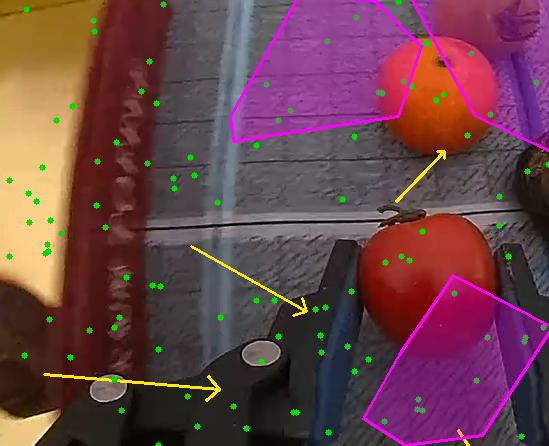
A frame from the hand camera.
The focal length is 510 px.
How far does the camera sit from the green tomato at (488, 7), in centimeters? 14.2
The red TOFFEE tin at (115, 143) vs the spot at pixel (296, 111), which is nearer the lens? red TOFFEE tin at (115, 143)
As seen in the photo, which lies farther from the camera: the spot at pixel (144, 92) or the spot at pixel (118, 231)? spot at pixel (144, 92)
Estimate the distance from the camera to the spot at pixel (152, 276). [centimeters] 15.7
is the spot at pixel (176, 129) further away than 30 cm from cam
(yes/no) No
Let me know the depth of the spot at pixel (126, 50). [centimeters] 14.7
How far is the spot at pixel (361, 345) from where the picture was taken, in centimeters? 14.0
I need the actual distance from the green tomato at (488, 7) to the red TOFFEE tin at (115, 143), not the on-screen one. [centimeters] 12.2
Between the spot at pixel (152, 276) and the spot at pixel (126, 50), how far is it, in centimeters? 6.8
